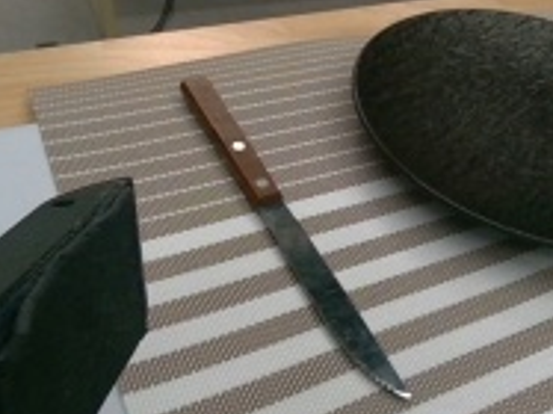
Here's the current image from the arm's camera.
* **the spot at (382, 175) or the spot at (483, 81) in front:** spot at (382, 175)
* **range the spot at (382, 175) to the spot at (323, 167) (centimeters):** 3.0
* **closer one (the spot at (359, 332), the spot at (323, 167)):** spot at (359, 332)
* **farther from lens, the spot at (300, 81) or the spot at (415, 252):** spot at (300, 81)
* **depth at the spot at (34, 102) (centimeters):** 36.0
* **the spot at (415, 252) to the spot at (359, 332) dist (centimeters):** 5.4
